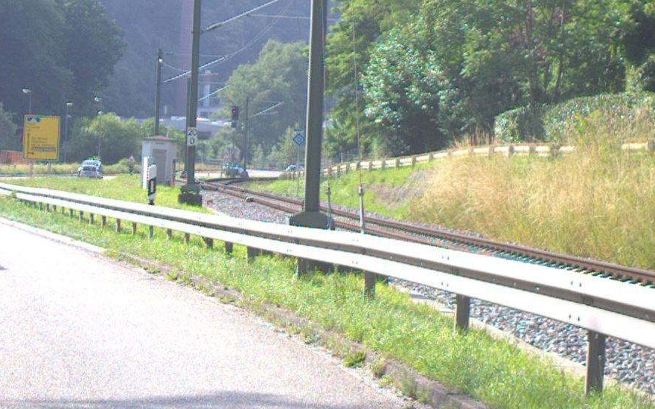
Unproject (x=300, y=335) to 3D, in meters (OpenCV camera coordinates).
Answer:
(-0.23, 1.09, 21.35)

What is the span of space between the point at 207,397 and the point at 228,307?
29.7 feet

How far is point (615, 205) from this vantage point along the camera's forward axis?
42.7 meters

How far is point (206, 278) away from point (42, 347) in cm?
1044

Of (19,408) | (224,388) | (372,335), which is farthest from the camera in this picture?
(372,335)

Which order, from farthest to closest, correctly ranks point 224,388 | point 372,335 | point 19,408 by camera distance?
point 372,335 → point 224,388 → point 19,408

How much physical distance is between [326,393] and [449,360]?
2.72ft

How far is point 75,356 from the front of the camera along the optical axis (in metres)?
18.7

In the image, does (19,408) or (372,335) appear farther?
(372,335)

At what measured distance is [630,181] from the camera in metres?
45.4

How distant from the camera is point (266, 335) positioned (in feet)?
69.8

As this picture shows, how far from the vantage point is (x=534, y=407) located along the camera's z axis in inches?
553

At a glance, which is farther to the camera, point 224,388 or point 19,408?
point 224,388

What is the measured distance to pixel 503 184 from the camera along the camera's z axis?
59061mm

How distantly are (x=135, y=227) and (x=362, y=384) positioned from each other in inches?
1000

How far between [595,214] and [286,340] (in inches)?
1040

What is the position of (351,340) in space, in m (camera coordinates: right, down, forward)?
(0.19, 1.05, 19.76)

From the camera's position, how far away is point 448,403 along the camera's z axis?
1556cm

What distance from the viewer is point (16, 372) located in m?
17.3

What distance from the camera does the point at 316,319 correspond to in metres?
22.1

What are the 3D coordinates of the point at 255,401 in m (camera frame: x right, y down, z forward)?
(-0.44, 1.21, 15.78)

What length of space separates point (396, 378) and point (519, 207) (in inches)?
1535
